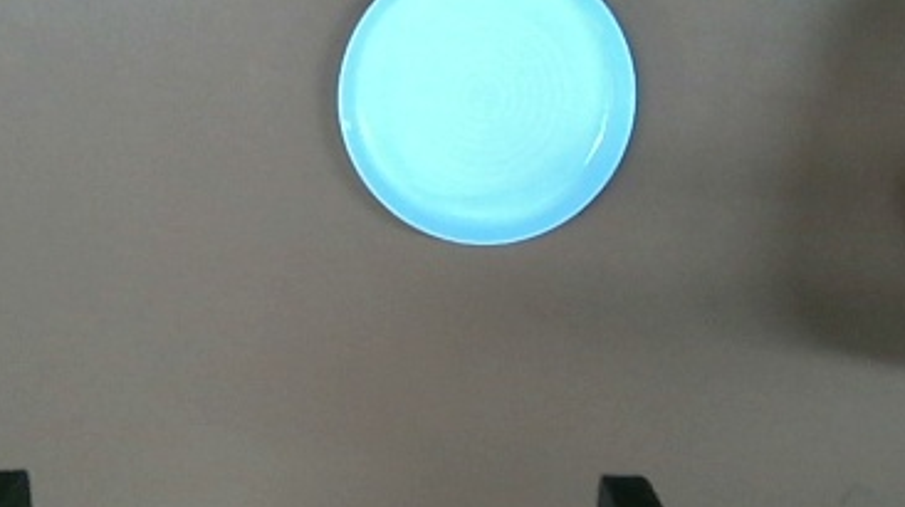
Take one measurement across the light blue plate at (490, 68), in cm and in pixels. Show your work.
Real span ≈ 18.6 cm
Edges: (339, 96), (636, 96)
Apparent span = 636 - 339 = 297 px
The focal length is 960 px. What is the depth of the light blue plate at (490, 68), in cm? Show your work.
Depth = focal length · real span / apparent span = 960 · 18.6 / 297 = 60.1 cm
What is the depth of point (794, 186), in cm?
62.5
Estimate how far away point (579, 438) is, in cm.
65.1
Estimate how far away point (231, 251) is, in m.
0.635
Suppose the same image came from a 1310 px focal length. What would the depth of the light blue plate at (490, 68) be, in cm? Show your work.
Depth = focal length · real span / apparent span = 1310 · 18.6 / 297 = 82.0 cm
